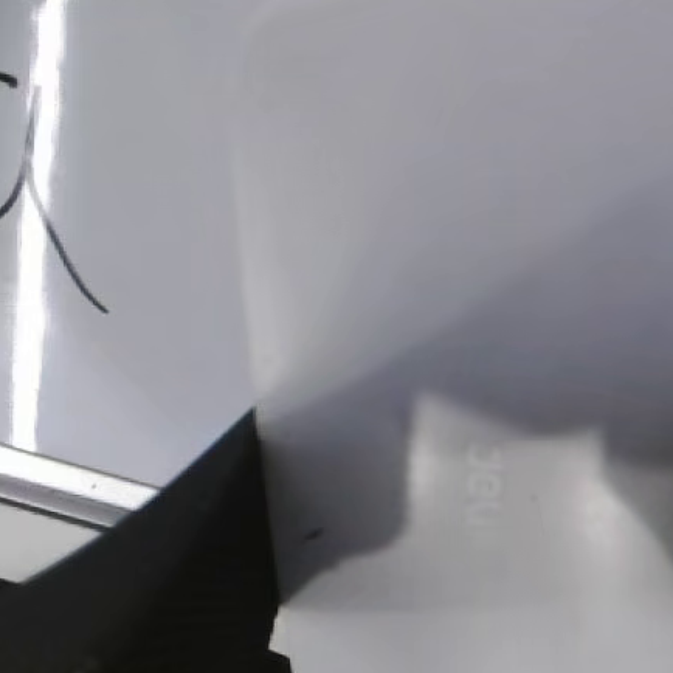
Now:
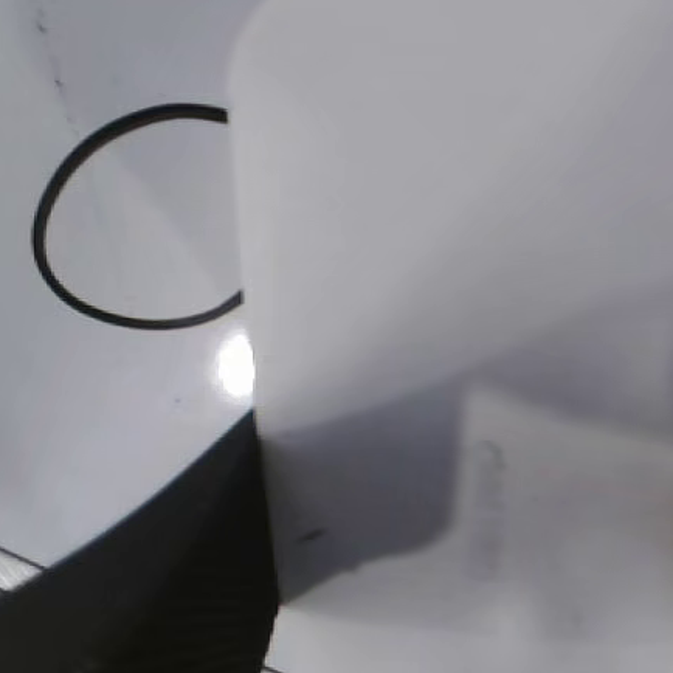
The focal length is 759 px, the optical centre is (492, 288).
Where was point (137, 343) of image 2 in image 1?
out of view
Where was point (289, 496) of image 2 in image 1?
on the gripper
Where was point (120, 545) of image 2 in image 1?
on the gripper
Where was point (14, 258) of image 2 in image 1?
out of view
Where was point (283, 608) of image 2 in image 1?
on the gripper
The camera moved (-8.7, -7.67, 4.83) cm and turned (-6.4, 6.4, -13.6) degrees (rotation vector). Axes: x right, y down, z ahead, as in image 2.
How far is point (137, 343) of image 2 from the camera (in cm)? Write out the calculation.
Match in image 1: out of view, so can't triangulate
Depth by eye ~ 13.4 cm
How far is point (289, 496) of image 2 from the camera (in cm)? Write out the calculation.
Match in image 1: it moves with the camera, so can't triangulate
Depth by eye ~ 10.4 cm
